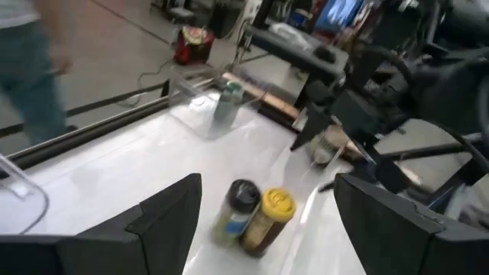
I'm curious how wide the yellow-lidded jar is. Reply in plain English. -> The true width of the yellow-lidded jar is 41 millimetres.
What depth does the camera see the yellow-lidded jar at? Reply in plain English. -> In camera coordinates, the yellow-lidded jar has a depth of 320 millimetres.
